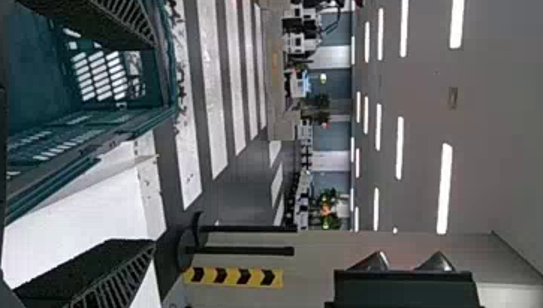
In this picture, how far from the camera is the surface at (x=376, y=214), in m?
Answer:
about 8.401 m
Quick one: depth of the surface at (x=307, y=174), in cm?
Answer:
about 1135.8 cm
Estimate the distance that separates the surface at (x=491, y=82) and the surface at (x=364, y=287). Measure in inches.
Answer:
about 94.8 in
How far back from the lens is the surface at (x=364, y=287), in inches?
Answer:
about 67.5 in
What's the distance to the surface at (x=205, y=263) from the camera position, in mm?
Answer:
about 2704 mm
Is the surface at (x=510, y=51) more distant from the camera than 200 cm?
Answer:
yes
